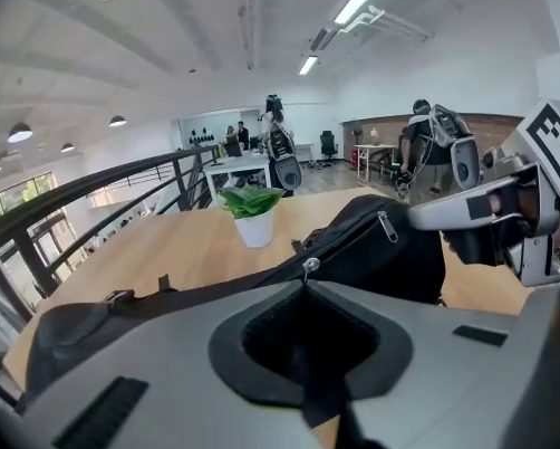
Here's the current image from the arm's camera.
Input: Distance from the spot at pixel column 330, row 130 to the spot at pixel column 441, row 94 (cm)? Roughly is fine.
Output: Around 369 centimetres.
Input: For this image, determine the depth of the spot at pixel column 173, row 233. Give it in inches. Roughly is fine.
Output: I'd estimate 22 inches.
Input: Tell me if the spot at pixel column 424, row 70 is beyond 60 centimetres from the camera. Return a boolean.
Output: true
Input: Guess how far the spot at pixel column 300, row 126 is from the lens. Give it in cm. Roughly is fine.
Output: The spot at pixel column 300, row 126 sits about 486 centimetres away.
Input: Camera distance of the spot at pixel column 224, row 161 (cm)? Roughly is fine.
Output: Close to 248 centimetres.
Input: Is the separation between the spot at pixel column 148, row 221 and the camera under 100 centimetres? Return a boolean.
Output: true
